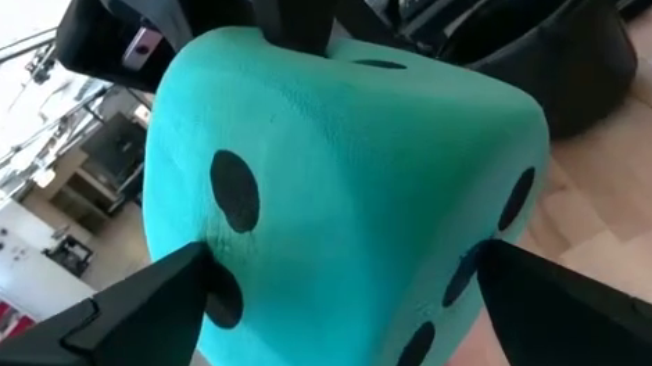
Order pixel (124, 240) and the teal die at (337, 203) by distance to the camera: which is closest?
The teal die at (337, 203)
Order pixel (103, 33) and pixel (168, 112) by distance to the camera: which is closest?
Pixel (168, 112)
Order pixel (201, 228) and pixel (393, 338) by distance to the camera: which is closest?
Pixel (393, 338)
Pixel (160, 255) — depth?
~11.6 centimetres
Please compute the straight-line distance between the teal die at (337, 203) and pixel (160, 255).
~6.3 centimetres
